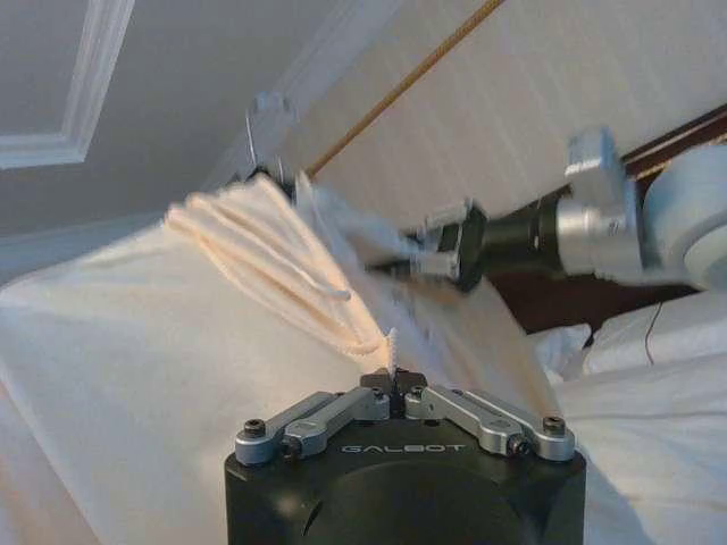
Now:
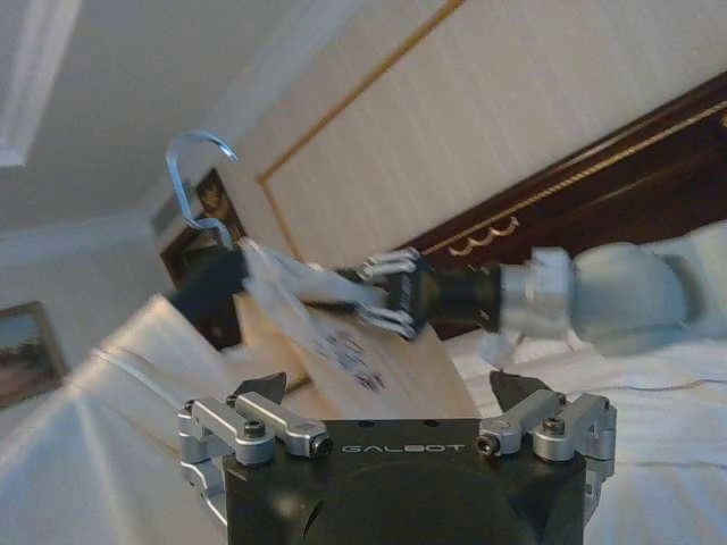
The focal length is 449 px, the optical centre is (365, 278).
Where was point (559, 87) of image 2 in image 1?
[638, 67]
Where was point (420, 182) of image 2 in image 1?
[477, 174]
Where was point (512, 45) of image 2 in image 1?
[584, 22]
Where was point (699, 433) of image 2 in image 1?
out of view
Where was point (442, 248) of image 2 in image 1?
hidden
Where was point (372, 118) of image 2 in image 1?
[425, 107]
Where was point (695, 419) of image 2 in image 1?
out of view
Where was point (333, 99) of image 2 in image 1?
[385, 88]
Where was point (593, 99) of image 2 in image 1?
[679, 78]
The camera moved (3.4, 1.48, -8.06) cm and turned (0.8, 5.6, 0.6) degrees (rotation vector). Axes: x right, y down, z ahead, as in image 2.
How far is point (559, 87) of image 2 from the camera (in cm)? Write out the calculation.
Same point in image 1: (638, 67)
Lens distortion: small
With the camera's turn undone = (638, 67) rotated by (-0.8, -5.6, -0.6) degrees = (578, 83)
Shift in x = 578 − 559 = 19 px
Pixels from centre = 578 − 365 = 213 px
Depth = (focal length × move right − pixels from centre × move ahead) ÷ shift = (449 × 3.4 − 213 × (-8.06)) ÷ 19 = (1526.6 − (-1716.78)) ÷ 19 = 3243.38 ÷ 19 = 170.7 cm
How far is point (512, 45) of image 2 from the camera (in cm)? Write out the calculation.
Same point in image 1: (584, 22)
Lens distortion: small
With the camera's turn undone = (584, 22) rotated by (-0.8, -5.6, -0.6) degrees = (528, 38)
Shift in x = 528 − 512 = 16 px
Pixels from centre = 528 − 365 = 163 px
Depth = (focal length × move right − pixels from centre × move ahead) ÷ shift = (449 × 3.4 − 163 × (-8.06)) ÷ 16 = (1526.6 − (-1313.78)) ÷ 16 = 2840.38 ÷ 16 = 177.5 cm
